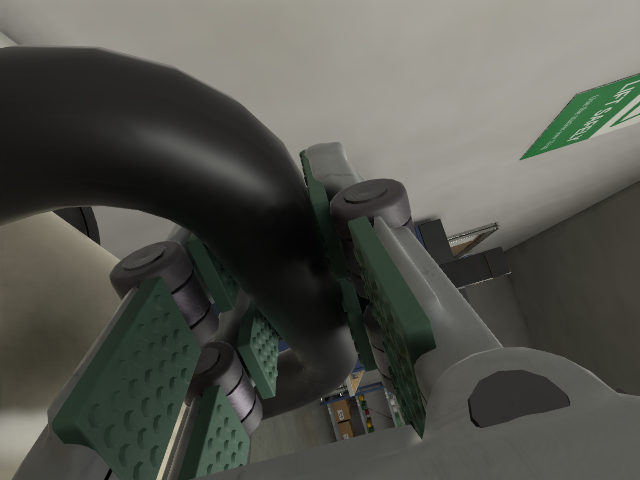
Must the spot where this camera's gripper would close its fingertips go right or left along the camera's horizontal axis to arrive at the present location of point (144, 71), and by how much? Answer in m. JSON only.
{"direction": "left", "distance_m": 0.016}

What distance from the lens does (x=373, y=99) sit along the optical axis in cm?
71.6

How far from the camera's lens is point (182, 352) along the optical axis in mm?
84

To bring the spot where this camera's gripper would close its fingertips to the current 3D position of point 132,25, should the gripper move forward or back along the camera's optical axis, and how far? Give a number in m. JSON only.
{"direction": "forward", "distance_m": 0.301}

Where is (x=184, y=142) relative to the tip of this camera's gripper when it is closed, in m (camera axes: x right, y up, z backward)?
(-0.011, 0.019, 0.067)

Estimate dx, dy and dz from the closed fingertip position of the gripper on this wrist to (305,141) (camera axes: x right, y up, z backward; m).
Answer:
(-0.018, 0.186, -0.668)

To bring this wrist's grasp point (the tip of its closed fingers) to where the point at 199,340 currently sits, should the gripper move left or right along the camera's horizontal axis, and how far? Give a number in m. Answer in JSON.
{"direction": "left", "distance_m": 0.017}

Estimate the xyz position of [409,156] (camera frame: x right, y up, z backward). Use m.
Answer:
(0.214, 0.200, -1.038)

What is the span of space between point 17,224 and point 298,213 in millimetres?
74

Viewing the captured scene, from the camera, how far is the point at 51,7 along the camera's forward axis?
38.5cm

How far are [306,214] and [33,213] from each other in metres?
0.04

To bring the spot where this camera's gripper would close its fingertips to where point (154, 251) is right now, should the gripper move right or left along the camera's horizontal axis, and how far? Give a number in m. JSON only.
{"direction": "left", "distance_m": 0.026}

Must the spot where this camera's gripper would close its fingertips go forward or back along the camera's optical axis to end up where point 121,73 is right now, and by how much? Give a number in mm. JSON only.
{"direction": "back", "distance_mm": 69}

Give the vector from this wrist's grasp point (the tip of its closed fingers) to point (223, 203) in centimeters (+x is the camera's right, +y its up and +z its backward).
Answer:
(-0.7, 1.1, 6.0)

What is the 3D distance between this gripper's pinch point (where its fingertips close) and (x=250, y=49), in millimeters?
454

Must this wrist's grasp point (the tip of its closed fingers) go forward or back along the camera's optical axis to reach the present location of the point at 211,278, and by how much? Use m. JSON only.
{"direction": "back", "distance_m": 0.031}

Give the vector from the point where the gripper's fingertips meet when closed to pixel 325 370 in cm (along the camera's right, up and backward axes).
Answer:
(1.0, -3.8, -1.4)

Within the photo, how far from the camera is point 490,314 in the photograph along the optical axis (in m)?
5.90

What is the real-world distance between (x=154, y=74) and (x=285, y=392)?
131 mm

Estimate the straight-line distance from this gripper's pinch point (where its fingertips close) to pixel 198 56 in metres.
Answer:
0.45
